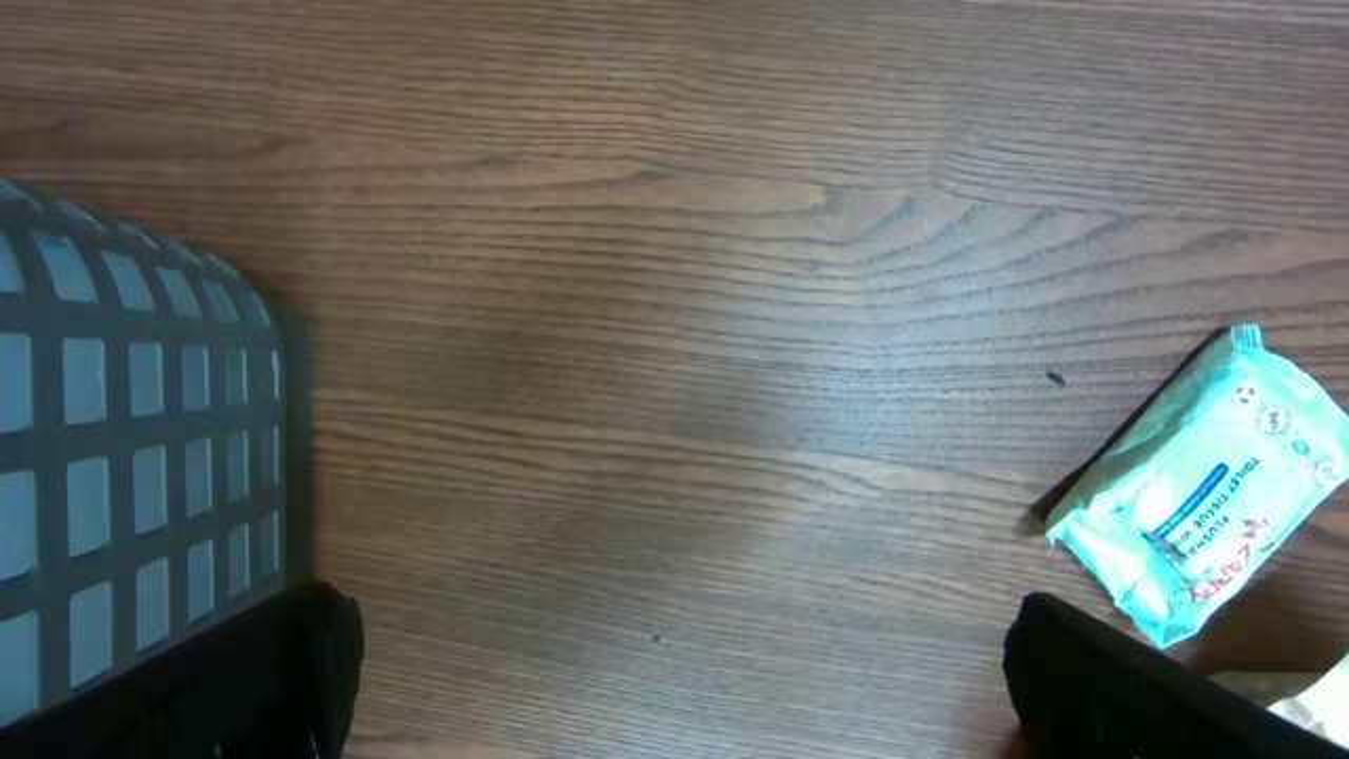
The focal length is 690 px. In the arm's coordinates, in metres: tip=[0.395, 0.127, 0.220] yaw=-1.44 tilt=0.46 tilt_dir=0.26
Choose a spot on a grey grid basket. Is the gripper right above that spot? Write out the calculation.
Grey grid basket: pixel (148, 519)
Where the gripper would land: (706, 451)
Error right in the picture ≈ -0.174 m
Error up in the picture ≈ -0.012 m
Picture right, in the arm's axes = (cos(yaw), sin(yaw)) = (cos(-1.44), sin(-1.44)) = (0.130, -0.991)
Picture up, in the arm's axes = (-sin(yaw), cos(yaw)) = (0.991, 0.130)
Move = error right × picture right + error up × picture up = -0.174 × (0.130, -0.991) + (-0.012) × (0.991, 0.130) = (-0.035, 0.171) m
Goal = tip + move = (0.395, 0.127) + (-0.035, 0.171) = (0.360, 0.298) m
Distance to move = √((-0.035)² + 0.171²) = 0.175 m
Lined up (within 0.02 m)? 0.175 ≥ 0.02, so no
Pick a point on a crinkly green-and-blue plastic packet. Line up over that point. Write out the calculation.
Crinkly green-and-blue plastic packet: pixel (1219, 471)
Where the gripper would land: (706, 451)
Error right in the picture ≈ 0.212 m
Error up in the picture ≈ -0.003 m
Picture right, in the arm's axes = (cos(yaw), sin(yaw)) = (cos(-1.44), sin(-1.44)) = (0.130, -0.991)
Picture up, in the arm's axes = (-sin(yaw), cos(yaw)) = (0.991, 0.130)
Move = error right × picture right + error up × picture up = 0.212 × (0.130, -0.991) + (-0.003) × (0.991, 0.130) = (0.025, -0.210) m
Goal = tip + move = (0.395, 0.127) + (0.025, -0.210) = (0.420, -0.083) m
Distance to move = √(0.025² + (-0.210)²) = 0.211 m
Lined up before moving (within 0.02 m)? 0.211 ≥ 0.02, so no
